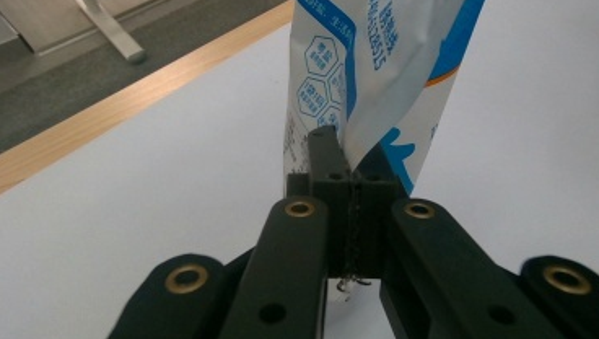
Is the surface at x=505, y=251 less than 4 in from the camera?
No
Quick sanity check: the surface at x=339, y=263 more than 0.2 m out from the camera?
No
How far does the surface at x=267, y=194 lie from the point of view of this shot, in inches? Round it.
The depth is 9 in.
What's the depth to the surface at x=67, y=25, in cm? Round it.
140 cm or so.
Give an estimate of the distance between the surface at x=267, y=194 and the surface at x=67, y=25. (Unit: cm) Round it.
It comes to 158 cm.
